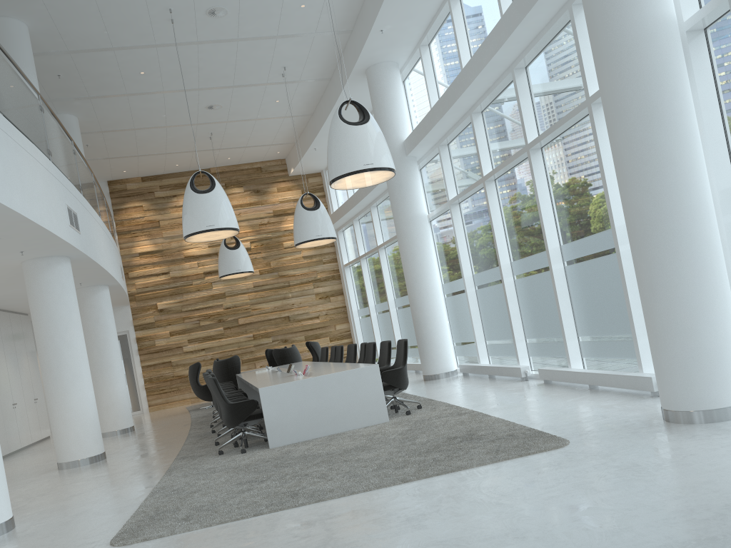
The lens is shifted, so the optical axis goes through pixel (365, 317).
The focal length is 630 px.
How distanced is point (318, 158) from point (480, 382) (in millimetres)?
9812

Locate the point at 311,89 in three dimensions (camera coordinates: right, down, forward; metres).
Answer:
(-1.21, -5.12, 14.20)

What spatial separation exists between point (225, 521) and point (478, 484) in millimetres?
1843

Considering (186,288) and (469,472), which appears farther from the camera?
(186,288)

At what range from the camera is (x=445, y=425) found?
22.4 ft

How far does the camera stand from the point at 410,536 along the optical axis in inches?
141

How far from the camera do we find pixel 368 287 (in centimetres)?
1756

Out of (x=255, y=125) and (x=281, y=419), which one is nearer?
(x=281, y=419)

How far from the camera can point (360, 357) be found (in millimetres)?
10947

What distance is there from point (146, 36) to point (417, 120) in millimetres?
5208

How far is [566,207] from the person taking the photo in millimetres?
8013

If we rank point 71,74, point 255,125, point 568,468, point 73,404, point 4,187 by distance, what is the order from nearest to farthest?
point 568,468 < point 4,187 < point 73,404 < point 71,74 < point 255,125

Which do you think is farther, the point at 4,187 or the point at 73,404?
the point at 73,404

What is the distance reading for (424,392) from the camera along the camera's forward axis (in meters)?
10.4

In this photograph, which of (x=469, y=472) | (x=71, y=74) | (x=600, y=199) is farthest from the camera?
(x=71, y=74)

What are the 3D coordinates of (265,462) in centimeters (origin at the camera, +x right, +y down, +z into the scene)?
(-105, 152, 669)

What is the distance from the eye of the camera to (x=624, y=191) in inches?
203

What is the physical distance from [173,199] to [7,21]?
29.9 feet

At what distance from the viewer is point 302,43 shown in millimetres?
11937

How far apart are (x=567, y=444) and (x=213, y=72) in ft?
34.4

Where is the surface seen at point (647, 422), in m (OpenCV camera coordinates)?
(2.34, 0.87, 5.26)

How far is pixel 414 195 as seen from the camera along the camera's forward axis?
1208 cm

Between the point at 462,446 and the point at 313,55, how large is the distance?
954cm
